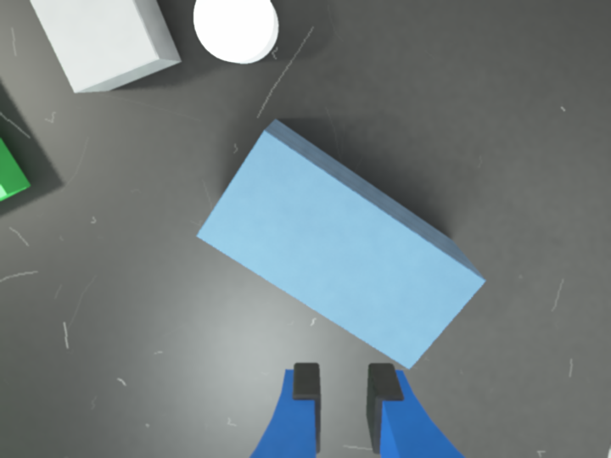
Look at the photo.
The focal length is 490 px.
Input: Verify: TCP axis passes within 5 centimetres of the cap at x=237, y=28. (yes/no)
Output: No
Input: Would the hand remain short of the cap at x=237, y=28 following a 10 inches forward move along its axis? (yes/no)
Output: No
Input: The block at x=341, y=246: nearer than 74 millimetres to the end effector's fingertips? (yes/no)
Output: No
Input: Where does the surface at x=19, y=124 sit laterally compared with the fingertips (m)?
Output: Left by 0.171 metres
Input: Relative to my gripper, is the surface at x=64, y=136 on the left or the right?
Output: Left
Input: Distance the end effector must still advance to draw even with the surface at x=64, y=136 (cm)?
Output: Roughly 17.3 centimetres
